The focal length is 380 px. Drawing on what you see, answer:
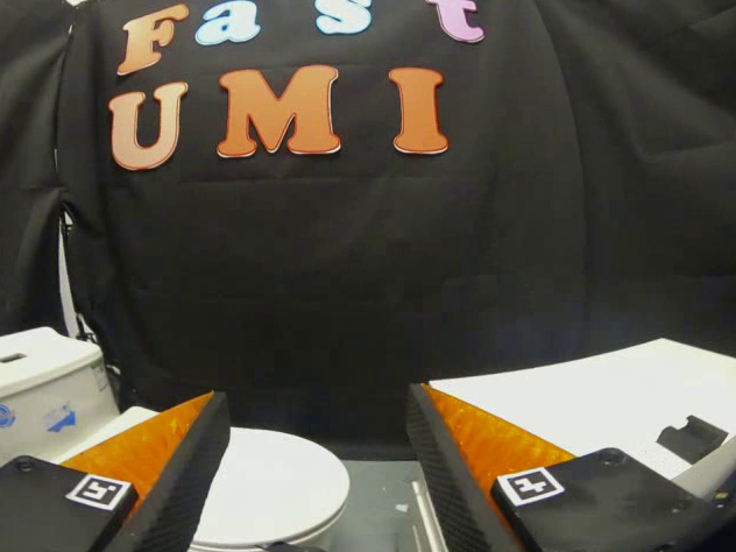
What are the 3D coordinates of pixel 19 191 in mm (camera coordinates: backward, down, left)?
(-865, -302, 1181)

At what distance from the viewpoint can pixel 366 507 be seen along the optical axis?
0.90 metres

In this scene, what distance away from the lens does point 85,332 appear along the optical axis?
1.22 m

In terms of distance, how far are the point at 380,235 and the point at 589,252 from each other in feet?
2.35

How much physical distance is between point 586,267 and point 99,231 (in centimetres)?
172.0

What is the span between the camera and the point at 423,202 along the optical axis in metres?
1.12

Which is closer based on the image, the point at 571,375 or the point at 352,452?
the point at 571,375

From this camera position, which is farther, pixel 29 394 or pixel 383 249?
pixel 383 249

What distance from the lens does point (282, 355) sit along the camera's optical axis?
119.9 centimetres

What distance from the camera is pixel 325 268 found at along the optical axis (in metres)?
1.15

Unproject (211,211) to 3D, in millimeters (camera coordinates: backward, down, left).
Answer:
(-1121, -231, 495)

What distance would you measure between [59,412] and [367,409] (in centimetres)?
95.7

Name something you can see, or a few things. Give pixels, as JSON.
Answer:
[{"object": "white toilet lid", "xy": [275, 489]}]

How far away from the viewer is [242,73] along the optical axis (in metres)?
1.04

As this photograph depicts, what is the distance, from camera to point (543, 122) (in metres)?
1.08

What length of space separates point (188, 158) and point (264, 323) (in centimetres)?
66.9

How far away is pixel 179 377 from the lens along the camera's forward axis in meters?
1.23
